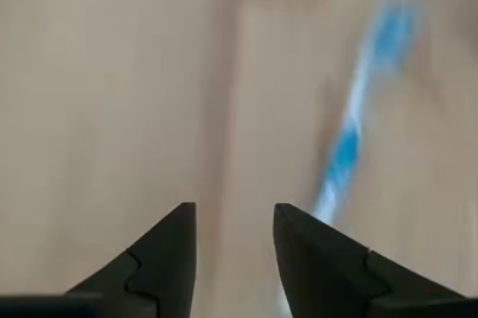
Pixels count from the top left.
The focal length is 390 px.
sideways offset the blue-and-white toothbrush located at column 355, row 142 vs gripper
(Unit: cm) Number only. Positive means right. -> +6.6
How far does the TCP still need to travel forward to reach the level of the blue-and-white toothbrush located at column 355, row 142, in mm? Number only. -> 87
